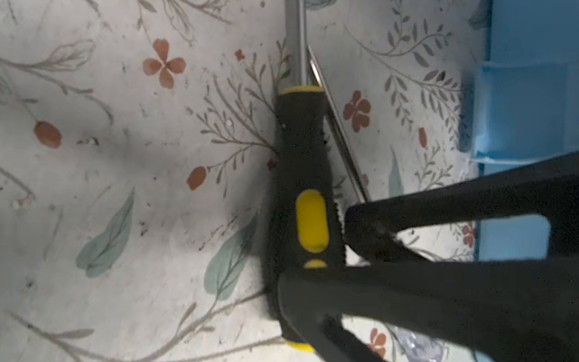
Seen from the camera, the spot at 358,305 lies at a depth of 5 inches.
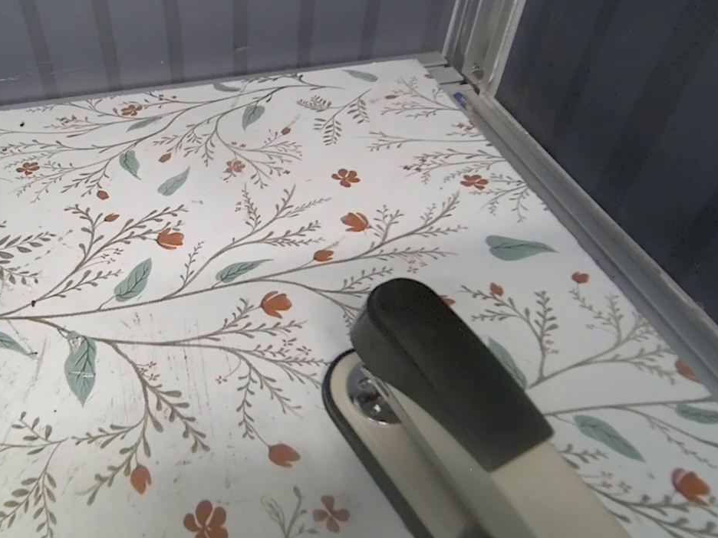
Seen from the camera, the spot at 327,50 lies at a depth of 19 inches.
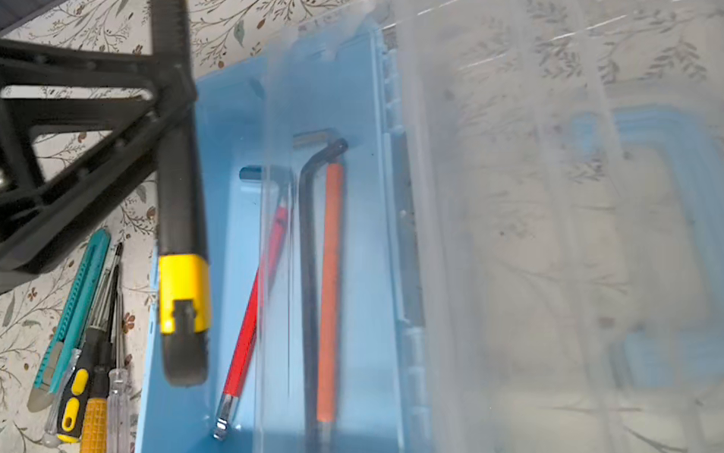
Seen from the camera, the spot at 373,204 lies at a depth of 14 inches.
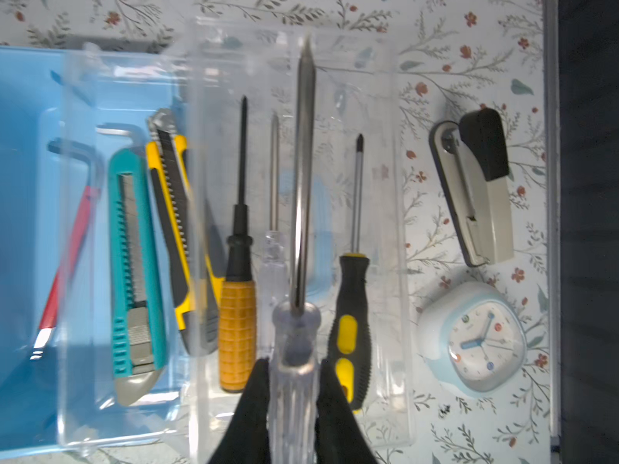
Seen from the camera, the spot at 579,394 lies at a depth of 14 inches.
